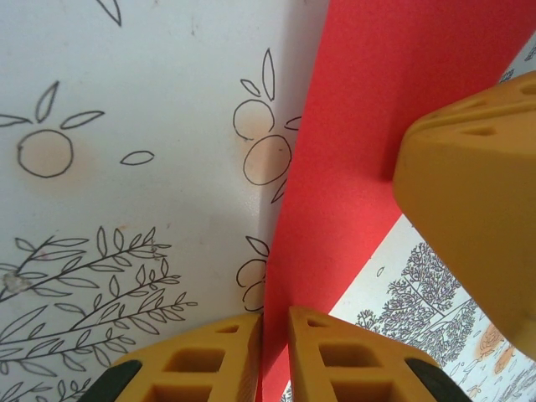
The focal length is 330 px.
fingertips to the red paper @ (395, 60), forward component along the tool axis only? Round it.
1 centimetre.
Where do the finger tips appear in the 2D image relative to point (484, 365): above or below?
The finger tips appear above point (484, 365) in the 2D image.
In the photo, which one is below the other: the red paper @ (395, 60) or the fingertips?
The fingertips appear below the red paper @ (395, 60) in the photo.
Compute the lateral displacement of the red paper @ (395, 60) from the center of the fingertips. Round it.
Maybe 3 centimetres right.
